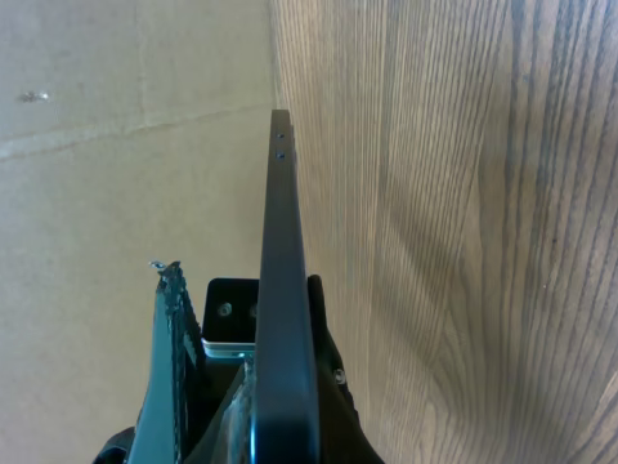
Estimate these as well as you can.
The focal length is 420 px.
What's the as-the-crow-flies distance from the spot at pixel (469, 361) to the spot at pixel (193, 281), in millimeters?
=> 317 millimeters
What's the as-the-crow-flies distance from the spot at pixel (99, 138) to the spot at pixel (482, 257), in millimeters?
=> 342 millimeters
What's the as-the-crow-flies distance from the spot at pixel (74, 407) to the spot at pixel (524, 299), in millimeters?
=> 485 millimeters
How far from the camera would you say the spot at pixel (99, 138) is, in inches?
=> 14.8 inches
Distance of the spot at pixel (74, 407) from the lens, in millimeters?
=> 474 millimeters
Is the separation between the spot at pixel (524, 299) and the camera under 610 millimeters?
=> yes
